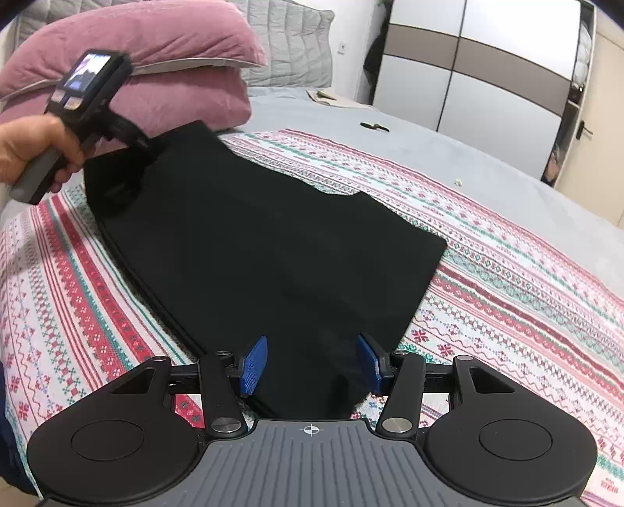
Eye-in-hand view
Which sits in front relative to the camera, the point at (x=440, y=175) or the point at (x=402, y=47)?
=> The point at (x=440, y=175)
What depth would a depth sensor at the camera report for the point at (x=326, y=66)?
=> 1.46 m
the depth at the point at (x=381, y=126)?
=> 1.04 m
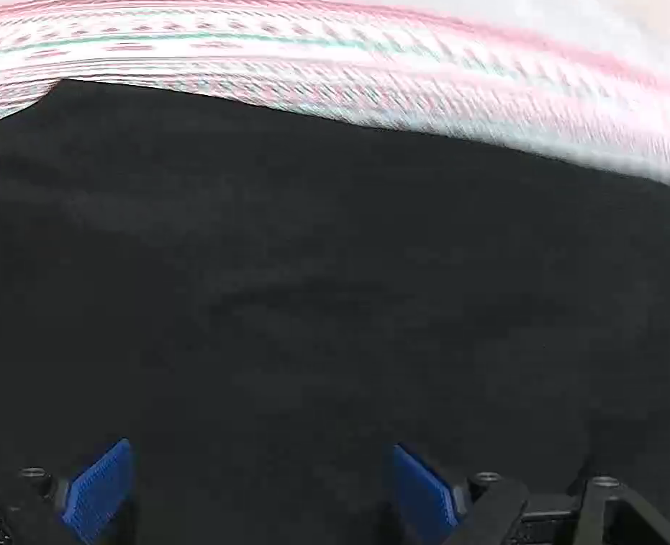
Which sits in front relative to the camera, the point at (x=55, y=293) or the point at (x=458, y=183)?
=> The point at (x=55, y=293)
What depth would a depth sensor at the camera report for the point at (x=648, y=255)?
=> 0.28 m
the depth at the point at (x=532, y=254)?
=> 0.25 m
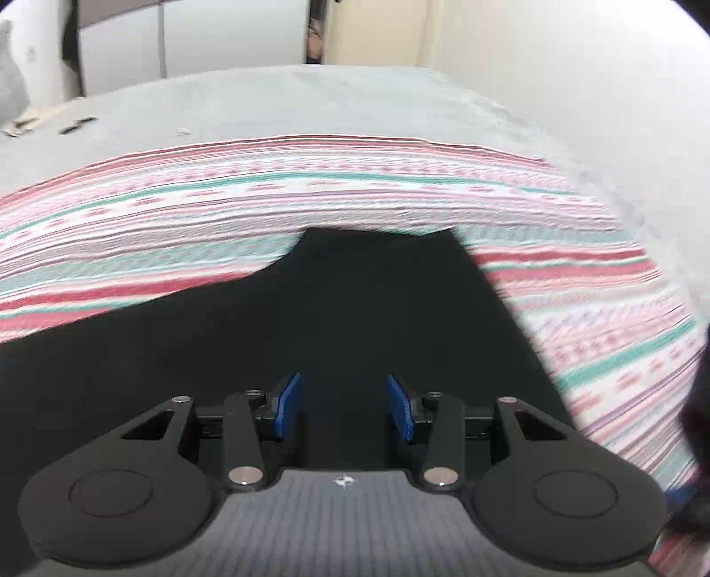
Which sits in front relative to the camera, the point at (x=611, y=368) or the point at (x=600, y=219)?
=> The point at (x=611, y=368)
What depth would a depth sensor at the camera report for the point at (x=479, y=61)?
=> 1.34 m
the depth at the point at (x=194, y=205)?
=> 0.32 m
